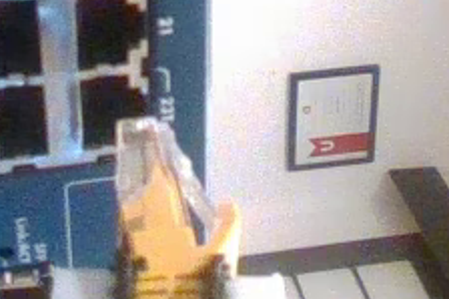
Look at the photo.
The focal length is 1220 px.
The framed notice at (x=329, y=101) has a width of twenty-six centimetres.
